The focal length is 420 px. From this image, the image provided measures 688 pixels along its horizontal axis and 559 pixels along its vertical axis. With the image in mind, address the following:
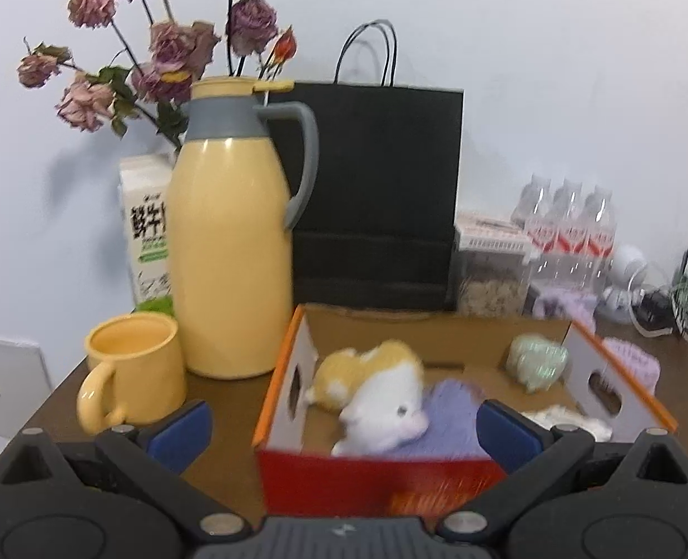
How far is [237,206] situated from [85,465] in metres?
0.331

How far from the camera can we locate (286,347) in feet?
1.183

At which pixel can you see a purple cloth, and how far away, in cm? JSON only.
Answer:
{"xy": [445, 419], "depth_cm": 30.3}

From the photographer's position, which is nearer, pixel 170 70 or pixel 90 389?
pixel 90 389

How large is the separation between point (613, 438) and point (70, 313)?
35.91 inches

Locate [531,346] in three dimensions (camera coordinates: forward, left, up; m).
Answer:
(0.418, -0.205, -0.071)

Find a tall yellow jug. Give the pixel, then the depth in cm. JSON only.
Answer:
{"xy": [231, 263], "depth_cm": 39.7}

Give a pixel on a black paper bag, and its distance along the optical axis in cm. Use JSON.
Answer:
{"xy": [381, 196], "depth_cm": 53.2}

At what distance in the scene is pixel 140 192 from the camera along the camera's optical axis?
1.518 feet

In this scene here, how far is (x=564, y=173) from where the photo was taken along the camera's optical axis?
0.617 meters

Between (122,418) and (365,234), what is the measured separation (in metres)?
0.370

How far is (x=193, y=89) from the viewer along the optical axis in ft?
1.215

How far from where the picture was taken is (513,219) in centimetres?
63.8

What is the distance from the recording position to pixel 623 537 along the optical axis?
44mm

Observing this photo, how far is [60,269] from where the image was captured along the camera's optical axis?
682 mm

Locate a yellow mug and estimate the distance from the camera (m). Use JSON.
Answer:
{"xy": [133, 369], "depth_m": 0.327}

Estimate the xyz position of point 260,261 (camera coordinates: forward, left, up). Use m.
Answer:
(0.410, 0.083, 0.018)

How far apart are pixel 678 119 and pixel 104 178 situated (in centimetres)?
107.5

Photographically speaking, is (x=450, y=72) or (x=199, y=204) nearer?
(x=199, y=204)

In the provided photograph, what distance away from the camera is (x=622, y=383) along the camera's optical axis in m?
0.330

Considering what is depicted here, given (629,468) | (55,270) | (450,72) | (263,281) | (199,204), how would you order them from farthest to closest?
(55,270)
(450,72)
(263,281)
(199,204)
(629,468)

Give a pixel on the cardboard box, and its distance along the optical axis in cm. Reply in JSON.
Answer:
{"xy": [286, 374], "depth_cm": 33.7}
